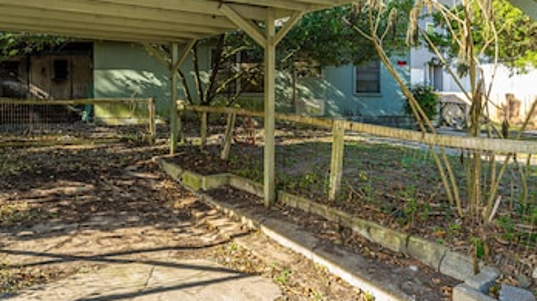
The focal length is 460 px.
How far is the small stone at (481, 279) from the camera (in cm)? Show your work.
Edge pixels: (494, 267), (475, 290)
True size ≈ 19.7 cm
Size in the image = √((494 − 475)² + (290 − 267)²) = 30 px
Distance = focal length × true size ÷ size in the image = 460 × 19.7 ÷ 30 = 302.1 cm
